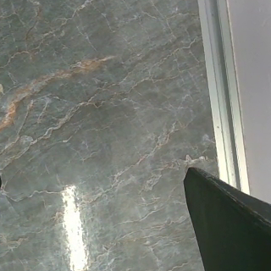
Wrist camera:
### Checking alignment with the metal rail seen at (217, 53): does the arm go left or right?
right

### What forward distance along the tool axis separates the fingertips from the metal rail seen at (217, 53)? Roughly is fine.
17cm

